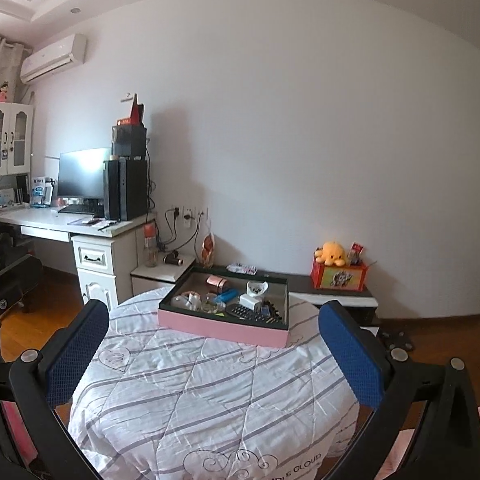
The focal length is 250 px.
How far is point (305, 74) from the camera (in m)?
1.330
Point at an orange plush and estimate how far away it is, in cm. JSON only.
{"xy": [333, 254], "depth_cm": 133.6}
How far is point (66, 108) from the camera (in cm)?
176.8
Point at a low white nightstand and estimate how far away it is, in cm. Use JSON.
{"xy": [145, 278], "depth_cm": 142.9}
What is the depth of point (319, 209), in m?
1.497
